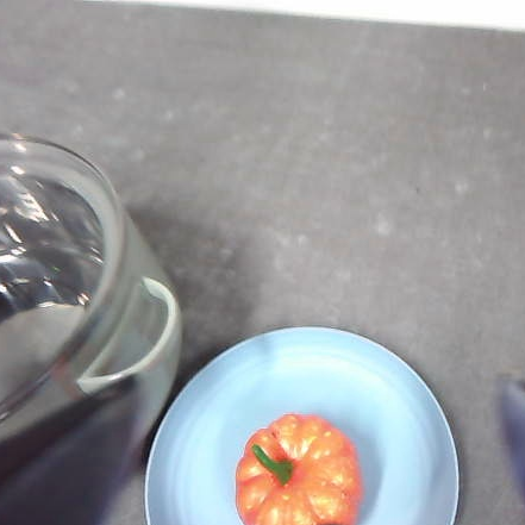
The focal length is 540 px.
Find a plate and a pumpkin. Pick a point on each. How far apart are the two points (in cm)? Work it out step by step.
Plate: at (408, 416), depth ≈ 37.7 cm
Pumpkin: at (300, 477), depth ≈ 30.8 cm
Difference in the image plane ≈ 7.6 cm
Depth difference = 37.7 − 30.8 = 6.9 cm
Total distance = √(difference in the image plane² + depth difference²) = √(7.6² + 6.9²) = 10.3 cm
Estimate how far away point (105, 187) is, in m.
0.34
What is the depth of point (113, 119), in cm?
60.3
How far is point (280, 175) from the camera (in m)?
0.54
